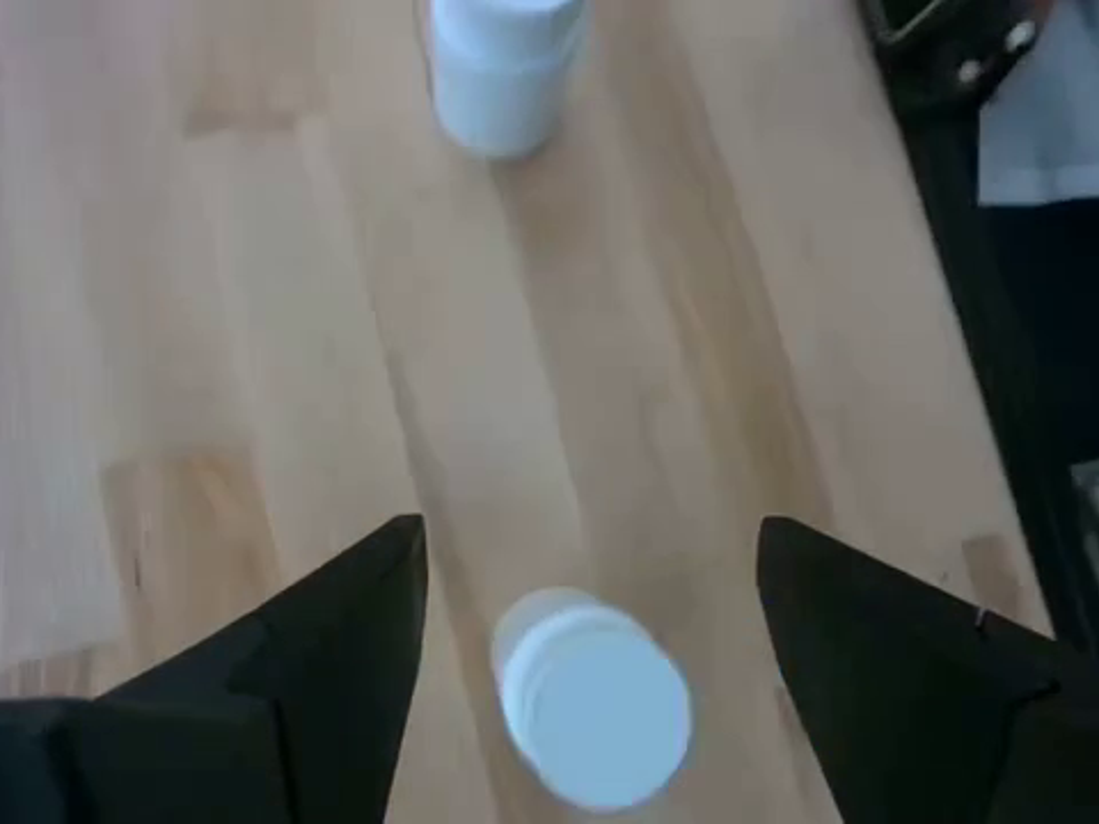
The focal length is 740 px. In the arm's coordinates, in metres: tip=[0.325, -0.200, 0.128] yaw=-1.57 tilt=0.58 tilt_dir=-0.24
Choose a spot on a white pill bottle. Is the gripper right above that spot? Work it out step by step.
White pill bottle: at (504, 42)
Going straight down, the gripper lands at: (496, 565)
Offset right in the image ≈ -0.008 m
Offset up in the image ≈ 0.130 m
Image right, in the arm's axes = (cos(yaw), sin(yaw)) = (cos(-1.57), sin(-1.57)) = (0.001, -1.000)
Image up, in the arm's axes = (-sin(yaw), cos(yaw)) = (1.000, 0.001)
Move = offset right × image right + offset up × image up = -0.008 × (0.001, -1.000) + 0.130 × (1.000, 0.001) = (0.130, 0.008) m
Target = tip + move = (0.325, -0.200) + (0.130, 0.008) = (0.455, -0.192) m
Length of the move = √(0.130² + 0.008²) = 0.130 m
Lined up (within 0.02 m)? 0.130 ≥ 0.02, so no
